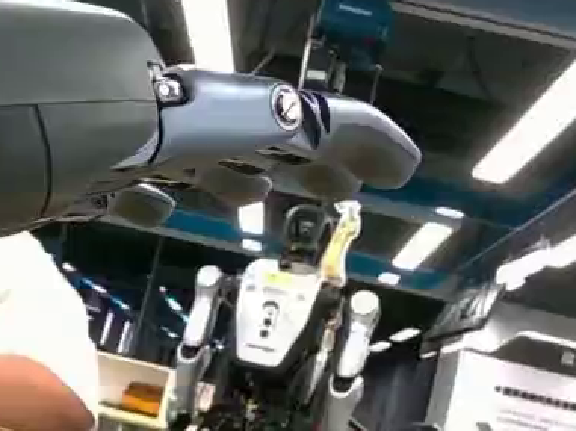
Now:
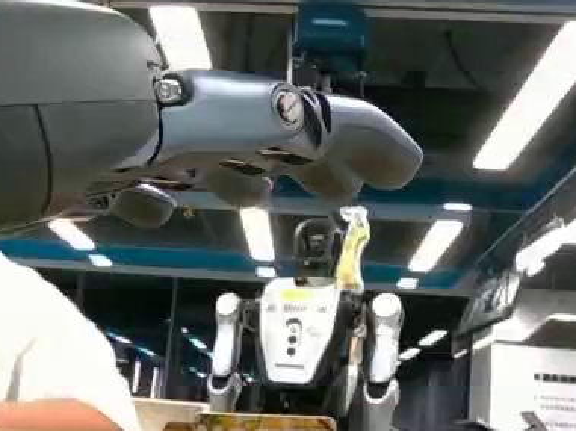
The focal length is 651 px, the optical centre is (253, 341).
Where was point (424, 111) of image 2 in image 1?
[431, 112]
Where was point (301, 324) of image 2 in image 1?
[278, 308]
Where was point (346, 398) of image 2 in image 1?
[311, 384]
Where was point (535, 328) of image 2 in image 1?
[505, 342]
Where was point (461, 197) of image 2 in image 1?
[455, 203]
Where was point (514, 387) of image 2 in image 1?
[475, 396]
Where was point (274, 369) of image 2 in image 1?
[244, 348]
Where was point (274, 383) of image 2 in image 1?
[242, 361]
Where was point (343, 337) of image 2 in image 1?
[317, 327]
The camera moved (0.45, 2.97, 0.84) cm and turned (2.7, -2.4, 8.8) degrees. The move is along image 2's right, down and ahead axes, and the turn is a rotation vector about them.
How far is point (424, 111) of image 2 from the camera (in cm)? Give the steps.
In image 1: (431, 112)
Lens distortion: small
Corrected for the turn = (431, 112) rotated by (-2.7, 2.4, -8.8) degrees = (423, 117)
Disparity in y = 117 - 111 = 6 px, too small to triangulate
Depth by eye ~ 342.6 cm
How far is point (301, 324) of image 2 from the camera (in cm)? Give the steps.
In image 1: (278, 308)
Lens distortion: small
Corrected for the turn = (278, 308) rotated by (-2.7, 2.4, -8.8) degrees = (302, 333)
Disparity in y = 333 - 324 = 9 px, too small to triangulate
Depth by eye ~ 210.0 cm
